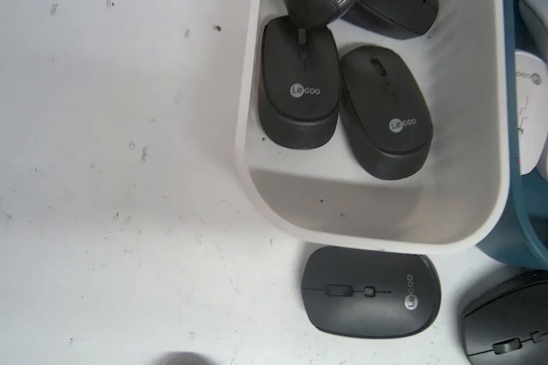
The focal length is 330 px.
<question>What's the grasp width for the close-up oval plastic mouse near (384, 107)? Round it.</question>
<answer>For the close-up oval plastic mouse near (384, 107), the width is 2 inches.</answer>
<question>How long does the close-up oval plastic mouse near (384, 107) measure from end to end? Round it.</question>
<answer>The actual length of the close-up oval plastic mouse near (384, 107) is close to 4 inches.</answer>
<question>Along the viewing direction, how far away is the black mouse near (371, 294)? Round it.</question>
<answer>The black mouse near (371, 294) is at a depth of 8 inches.</answer>
